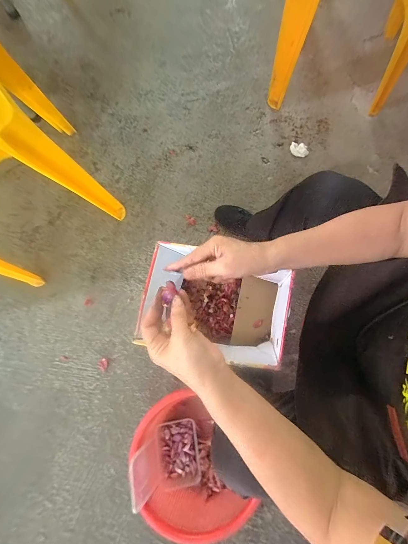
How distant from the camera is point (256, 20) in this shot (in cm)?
94.6

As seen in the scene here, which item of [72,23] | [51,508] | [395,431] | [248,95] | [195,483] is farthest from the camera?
[72,23]

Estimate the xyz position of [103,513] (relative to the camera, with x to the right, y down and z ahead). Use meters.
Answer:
(-0.277, 0.685, 0.764)

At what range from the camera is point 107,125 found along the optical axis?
973 mm

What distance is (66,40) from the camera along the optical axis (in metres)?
1.049

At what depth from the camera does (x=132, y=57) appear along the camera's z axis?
102.9 centimetres

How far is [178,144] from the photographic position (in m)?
0.925

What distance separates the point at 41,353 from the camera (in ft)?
2.838

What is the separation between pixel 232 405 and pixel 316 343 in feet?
0.633

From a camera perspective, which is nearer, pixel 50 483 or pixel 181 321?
pixel 181 321

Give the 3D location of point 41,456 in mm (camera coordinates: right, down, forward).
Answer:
(-470, 540, 809)

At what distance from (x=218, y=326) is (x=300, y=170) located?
0.617 m

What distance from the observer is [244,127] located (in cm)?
90.5

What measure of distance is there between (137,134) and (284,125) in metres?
0.553

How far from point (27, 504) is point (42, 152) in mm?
964

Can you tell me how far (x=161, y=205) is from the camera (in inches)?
35.47

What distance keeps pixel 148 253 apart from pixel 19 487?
0.767m

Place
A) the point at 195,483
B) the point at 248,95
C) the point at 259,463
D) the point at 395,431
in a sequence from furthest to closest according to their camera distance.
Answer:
the point at 248,95
the point at 195,483
the point at 395,431
the point at 259,463

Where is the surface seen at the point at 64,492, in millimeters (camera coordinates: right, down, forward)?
(-394, 634, 788)

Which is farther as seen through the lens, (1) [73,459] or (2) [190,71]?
(2) [190,71]

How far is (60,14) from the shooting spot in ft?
3.535

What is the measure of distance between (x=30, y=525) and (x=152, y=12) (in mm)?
1783

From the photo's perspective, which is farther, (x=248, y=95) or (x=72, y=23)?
(x=72, y=23)
